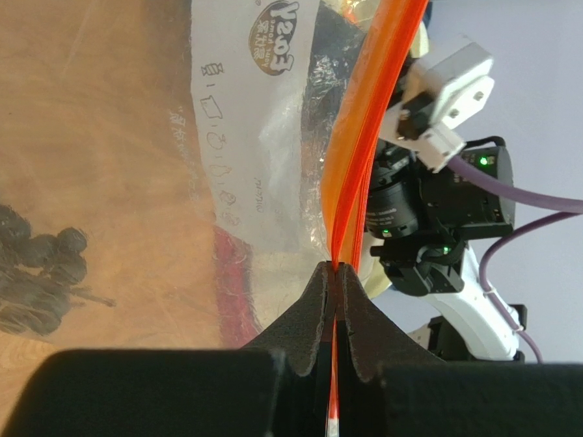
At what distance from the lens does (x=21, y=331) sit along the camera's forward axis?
1.061 ft

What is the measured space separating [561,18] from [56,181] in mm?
930

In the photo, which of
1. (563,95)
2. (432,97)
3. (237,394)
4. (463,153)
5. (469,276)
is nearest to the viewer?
(237,394)

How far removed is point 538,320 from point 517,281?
0.314 ft

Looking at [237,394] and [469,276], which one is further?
[469,276]

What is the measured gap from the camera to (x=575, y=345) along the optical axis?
850mm

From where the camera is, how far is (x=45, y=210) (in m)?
0.329

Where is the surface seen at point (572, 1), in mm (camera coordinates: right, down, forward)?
(560, -435, 780)

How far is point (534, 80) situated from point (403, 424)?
98.0 cm

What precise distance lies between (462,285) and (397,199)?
0.397ft

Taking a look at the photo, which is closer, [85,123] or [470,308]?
[85,123]

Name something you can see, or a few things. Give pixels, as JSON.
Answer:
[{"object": "white label", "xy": [257, 127]}, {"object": "zipper", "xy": [373, 136]}]

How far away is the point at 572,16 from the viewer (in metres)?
0.781

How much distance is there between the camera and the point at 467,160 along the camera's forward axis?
0.915 feet

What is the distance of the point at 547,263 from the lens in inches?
34.07

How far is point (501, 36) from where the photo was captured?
0.841 metres

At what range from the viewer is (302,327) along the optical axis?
0.290ft

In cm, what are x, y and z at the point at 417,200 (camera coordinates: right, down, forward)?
(9.7, -1.4, 31.7)
